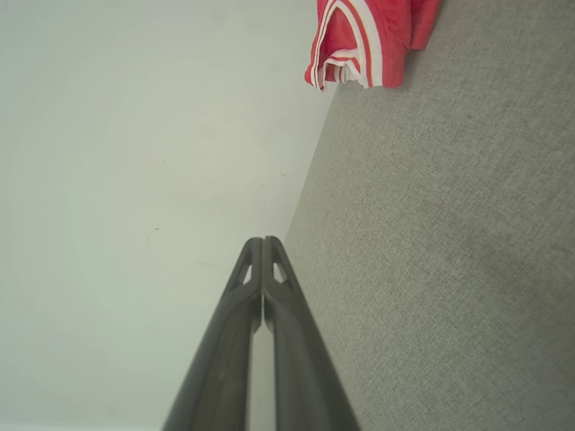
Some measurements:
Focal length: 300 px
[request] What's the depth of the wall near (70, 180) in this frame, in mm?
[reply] about 561 mm
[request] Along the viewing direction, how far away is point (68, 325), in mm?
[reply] about 651 mm
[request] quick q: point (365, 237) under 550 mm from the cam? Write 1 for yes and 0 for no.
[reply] 1
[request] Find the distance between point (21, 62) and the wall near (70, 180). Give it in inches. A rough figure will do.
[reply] about 8 in
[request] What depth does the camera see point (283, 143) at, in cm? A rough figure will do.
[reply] about 59 cm
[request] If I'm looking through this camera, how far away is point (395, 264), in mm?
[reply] about 216 mm
